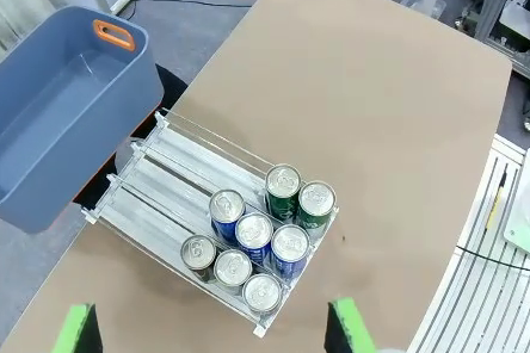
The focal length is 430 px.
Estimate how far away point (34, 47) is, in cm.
58.5
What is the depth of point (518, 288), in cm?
72.6
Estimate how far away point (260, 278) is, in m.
0.565
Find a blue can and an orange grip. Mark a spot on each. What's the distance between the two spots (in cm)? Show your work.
Blue can: at (253, 227), depth ≈ 57.8 cm
Orange grip: at (110, 32), depth ≈ 60.1 cm
Gap in the image plane ≈ 35.0 cm
Depth gap = 60.1 − 57.8 = 2.3 cm
Distance = √(gap in the image plane² + depth gap²) = √(35.0² + 2.3²) = 35.1 cm
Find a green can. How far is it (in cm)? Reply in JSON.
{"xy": [316, 199], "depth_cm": 58.2}
